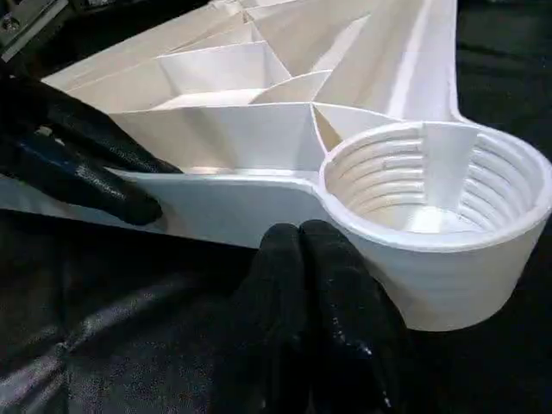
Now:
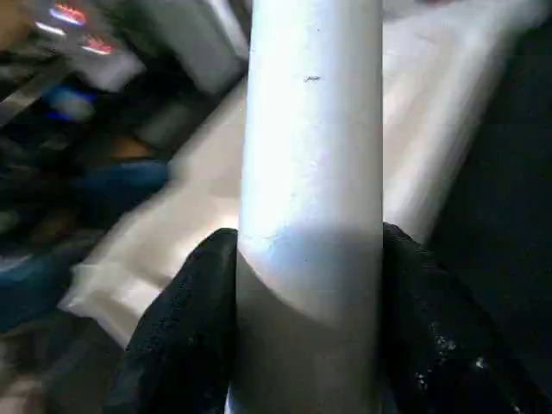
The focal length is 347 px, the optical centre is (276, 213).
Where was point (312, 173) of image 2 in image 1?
moved
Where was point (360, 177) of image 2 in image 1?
moved
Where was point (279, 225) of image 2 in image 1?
moved
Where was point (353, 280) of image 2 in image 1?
moved
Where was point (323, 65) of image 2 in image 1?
out of view
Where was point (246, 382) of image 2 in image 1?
moved
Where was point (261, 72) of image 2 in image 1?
moved
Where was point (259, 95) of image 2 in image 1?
moved
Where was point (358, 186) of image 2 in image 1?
moved
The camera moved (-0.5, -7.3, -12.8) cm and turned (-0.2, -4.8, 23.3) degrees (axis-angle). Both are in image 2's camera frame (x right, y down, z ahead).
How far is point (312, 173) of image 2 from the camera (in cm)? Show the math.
In image 1: it moved, so can't triangulate
Depth ≈ 8.4 cm
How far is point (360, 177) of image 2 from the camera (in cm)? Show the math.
In image 1: it moved, so can't triangulate
Depth ≈ 8.7 cm
